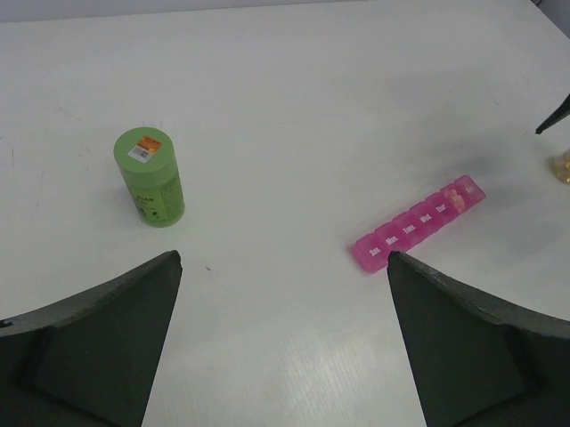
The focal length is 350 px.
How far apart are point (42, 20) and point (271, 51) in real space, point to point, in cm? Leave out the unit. 33.2
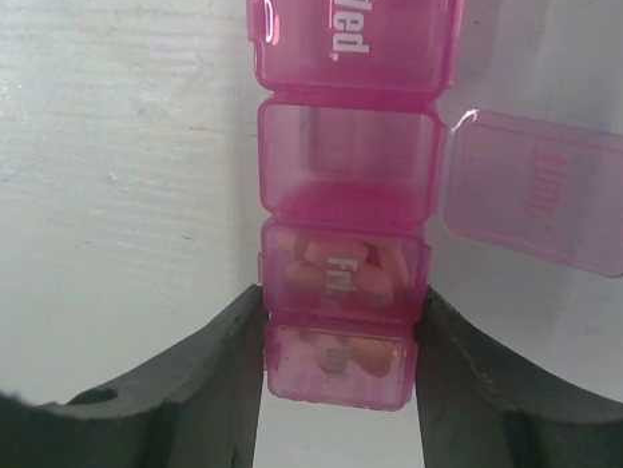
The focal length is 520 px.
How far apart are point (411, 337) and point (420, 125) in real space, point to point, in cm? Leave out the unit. 5.3
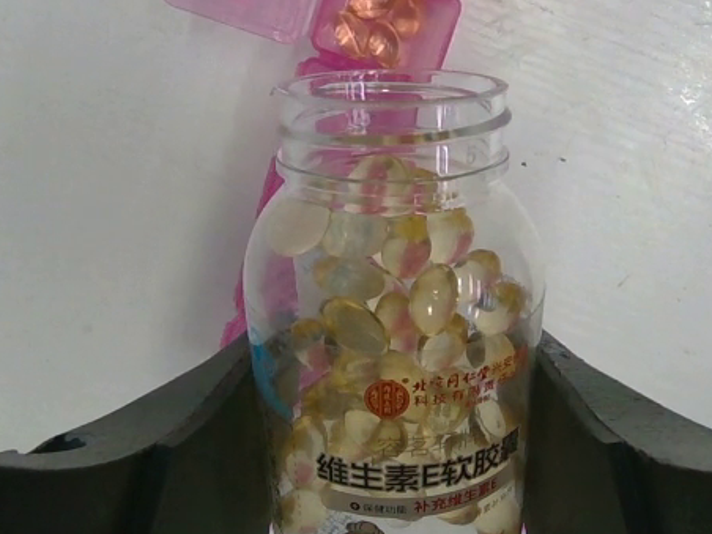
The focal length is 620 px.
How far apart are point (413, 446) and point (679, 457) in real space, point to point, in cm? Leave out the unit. 4.1
